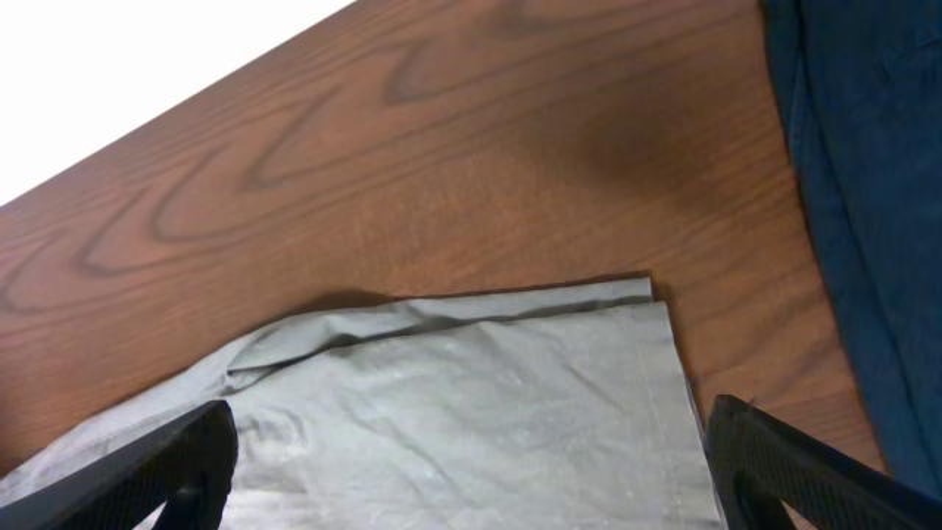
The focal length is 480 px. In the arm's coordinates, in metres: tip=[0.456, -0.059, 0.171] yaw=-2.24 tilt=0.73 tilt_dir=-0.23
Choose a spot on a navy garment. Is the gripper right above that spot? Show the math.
Navy garment: at (855, 50)
Where the gripper would land: (583, 396)
Gap right in the picture ≈ 0.141 m
Gap up in the picture ≈ 0.169 m
Picture right, in the arm's axes = (cos(yaw), sin(yaw)) = (cos(-2.24), sin(-2.24)) = (-0.620, -0.784)
Picture up, in the arm's axes = (-sin(yaw), cos(yaw)) = (0.784, -0.620)
Move = gap right · picture right + gap up · picture up = 0.141 · (-0.620, -0.784) + 0.169 · (0.784, -0.620) = (0.045, -0.215) m
Goal = tip + move = (0.456, -0.059) + (0.045, -0.215) = (0.501, -0.274) m
Distance to move = √(0.045² + (-0.215)²) = 0.220 m
Lined up (within 0.02 m)? 0.220 ≥ 0.02, so no
